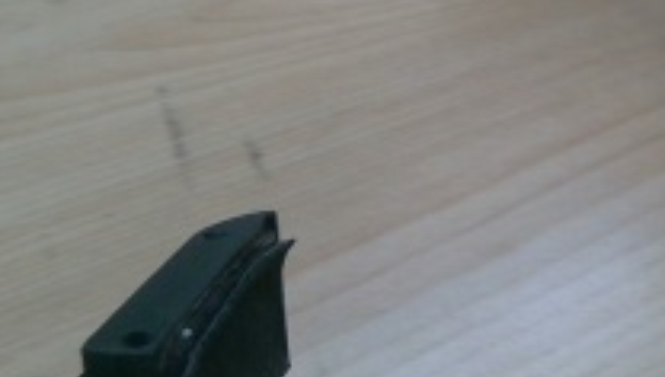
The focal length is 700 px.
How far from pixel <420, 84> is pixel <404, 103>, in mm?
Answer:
About 9 mm.
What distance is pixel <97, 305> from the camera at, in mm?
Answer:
About 201 mm.
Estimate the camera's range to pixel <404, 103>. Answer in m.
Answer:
About 0.224 m.
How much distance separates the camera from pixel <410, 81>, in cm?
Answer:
About 22.8 cm.
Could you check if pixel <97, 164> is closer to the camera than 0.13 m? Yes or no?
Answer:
No.
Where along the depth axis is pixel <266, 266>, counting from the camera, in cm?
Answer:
About 9.3 cm.
